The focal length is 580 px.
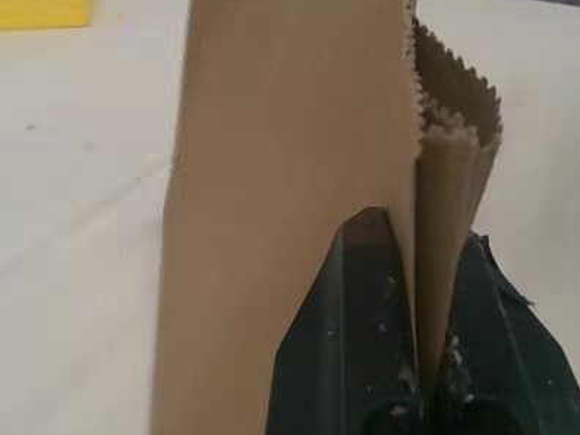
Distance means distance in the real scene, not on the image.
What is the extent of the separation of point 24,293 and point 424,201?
212 mm

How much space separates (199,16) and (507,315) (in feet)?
0.593

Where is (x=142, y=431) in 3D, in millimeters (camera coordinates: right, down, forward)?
(-45, 67, 190)

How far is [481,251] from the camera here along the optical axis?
0.069 m

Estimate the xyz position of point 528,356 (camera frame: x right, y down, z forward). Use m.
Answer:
(0.026, 0.015, 0.062)

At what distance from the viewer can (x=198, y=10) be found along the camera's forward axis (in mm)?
215

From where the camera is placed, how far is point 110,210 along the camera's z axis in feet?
0.935

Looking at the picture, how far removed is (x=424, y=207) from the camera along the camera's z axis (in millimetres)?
69

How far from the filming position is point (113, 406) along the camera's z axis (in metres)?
0.198

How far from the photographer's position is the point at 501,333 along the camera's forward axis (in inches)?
2.50

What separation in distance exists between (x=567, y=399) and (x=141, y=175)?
0.274m

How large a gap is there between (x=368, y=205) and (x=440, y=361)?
0.027 meters

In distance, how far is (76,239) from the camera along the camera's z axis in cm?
26.9

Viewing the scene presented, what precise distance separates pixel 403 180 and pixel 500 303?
1.9 centimetres

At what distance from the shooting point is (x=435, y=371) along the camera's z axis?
6.3cm

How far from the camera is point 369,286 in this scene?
0.217 ft

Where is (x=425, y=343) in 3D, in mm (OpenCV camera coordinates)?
(15, 14, 64)
